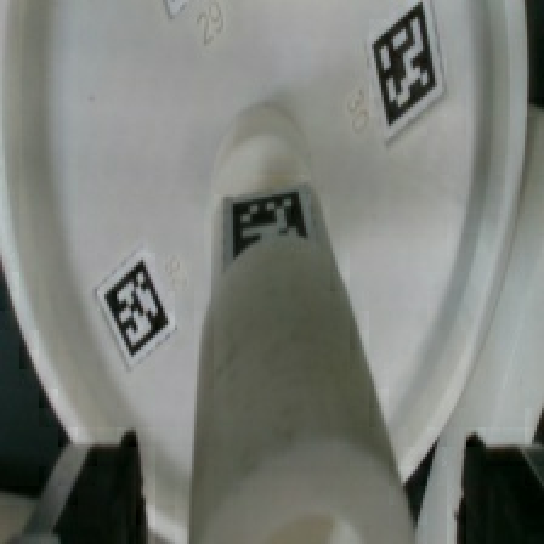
Q1. Need depth of pixel [270, 146] from the camera. No need to be exact. Tell me briefly.
A1. 13 cm or so.

Q2. What's the z-distance of the disc @ [98, 146] from the camera? No need to be exact. Tell me briefly.
A2. About 15 cm.

Q3. Tell me how far into the scene pixel [115, 370] sits, measured from the camera. No need to be exact. Tell me briefly.
A3. About 18 cm from the camera.

Q4. Next: pixel [163, 265] or the leg @ [280, 365], which is closer to the camera? Tell me briefly.
A4. the leg @ [280, 365]

Q5. Find the real distance, not the image one, between the disc @ [98, 146] and the leg @ [280, 365]. No need to be exact. Tell me briefly.
A5. About 11 cm.

Q6. What depth would a depth sensor at the camera report for pixel [261, 472]? No need to be exact. Tell me briefly.
A6. Approximately 6 cm.

Q7. From the camera, how far is pixel [193, 295]? No need to be exact. Tell me briefly.
A7. Estimated at 17 cm.

Q8. What's the camera depth reading for pixel [202, 506]? No need to be exact. Tell me briefly.
A8. I'd say 7 cm.

